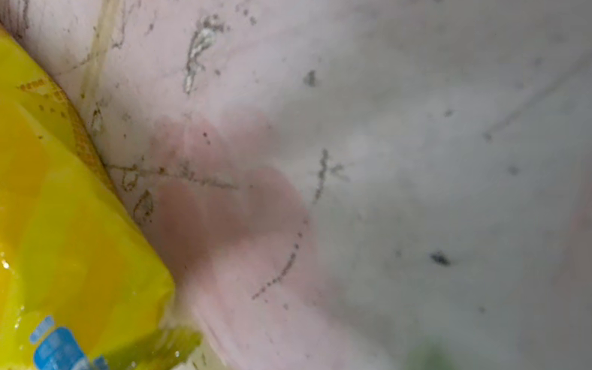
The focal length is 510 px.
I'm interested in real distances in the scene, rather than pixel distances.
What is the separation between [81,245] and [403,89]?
0.074m

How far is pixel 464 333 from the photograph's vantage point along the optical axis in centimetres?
10.0

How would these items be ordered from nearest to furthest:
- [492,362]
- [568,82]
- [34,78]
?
[568,82]
[492,362]
[34,78]

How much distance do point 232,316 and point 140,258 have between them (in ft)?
0.113

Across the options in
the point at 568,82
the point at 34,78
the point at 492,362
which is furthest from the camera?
the point at 34,78

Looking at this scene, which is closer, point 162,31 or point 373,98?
point 373,98

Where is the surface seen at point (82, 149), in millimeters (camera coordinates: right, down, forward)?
(-64, -9, 142)

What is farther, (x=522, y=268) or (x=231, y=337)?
(x=231, y=337)

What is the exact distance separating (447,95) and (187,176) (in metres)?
0.069

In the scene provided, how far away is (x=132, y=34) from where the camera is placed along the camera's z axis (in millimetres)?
125

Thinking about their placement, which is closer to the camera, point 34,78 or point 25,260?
point 25,260

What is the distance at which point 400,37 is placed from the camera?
0.283ft

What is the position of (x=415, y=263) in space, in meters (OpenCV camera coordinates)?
(0.019, 0.012, 0.101)

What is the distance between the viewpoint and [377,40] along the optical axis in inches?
3.49

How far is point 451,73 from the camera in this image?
0.276ft

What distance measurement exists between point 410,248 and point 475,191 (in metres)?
0.016

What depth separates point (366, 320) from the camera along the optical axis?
112 mm

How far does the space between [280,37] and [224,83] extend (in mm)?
19

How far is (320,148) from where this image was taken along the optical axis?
103 mm

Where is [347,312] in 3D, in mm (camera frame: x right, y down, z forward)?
(9, 24, 114)

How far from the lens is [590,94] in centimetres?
7.6

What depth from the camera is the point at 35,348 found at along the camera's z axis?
0.098 m

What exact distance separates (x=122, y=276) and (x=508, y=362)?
0.236ft
